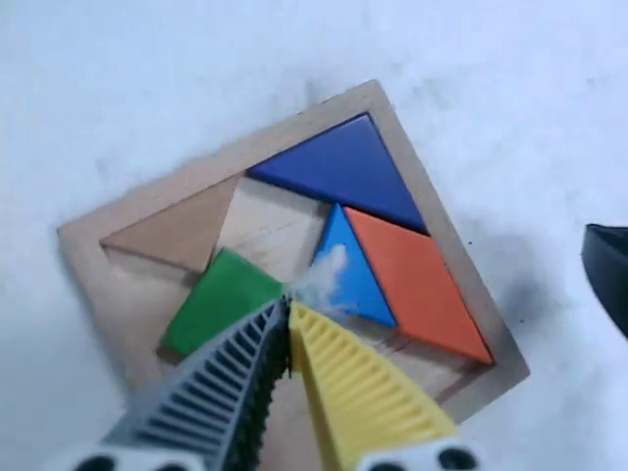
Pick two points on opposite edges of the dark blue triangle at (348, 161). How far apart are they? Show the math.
Actual span ~ 3.5 cm
Edge pixels: (335, 203), (363, 114)
Span in the image = sqrt((363 - 335)**2 + (203 - 114)**2) = 93 px
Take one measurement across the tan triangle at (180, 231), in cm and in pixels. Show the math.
Actual span ~ 2.4 cm
Edge pixels: (168, 207), (200, 271)
Span in the image = sqrt((200 - 168)**2 + (271 - 207)**2) = 72 px
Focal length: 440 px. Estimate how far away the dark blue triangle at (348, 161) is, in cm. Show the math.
Depth = focal length * actual span / span in the image = 440 * 3.5 / 93 = 16.6 cm
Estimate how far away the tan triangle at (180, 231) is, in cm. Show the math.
Depth = focal length * actual span / span in the image = 440 * 2.4 / 72 = 14.7 cm
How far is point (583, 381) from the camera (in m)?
0.169
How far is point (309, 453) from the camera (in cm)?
15.0
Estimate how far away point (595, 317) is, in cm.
17.3
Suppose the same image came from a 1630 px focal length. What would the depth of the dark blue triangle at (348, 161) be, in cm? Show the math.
Depth = focal length * actual span / span in the image = 1630 * 3.5 / 93 = 61.3 cm
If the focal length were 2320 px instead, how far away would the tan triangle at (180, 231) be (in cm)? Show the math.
Depth = focal length * actual span / span in the image = 2320 * 2.4 / 72 = 77.3 cm
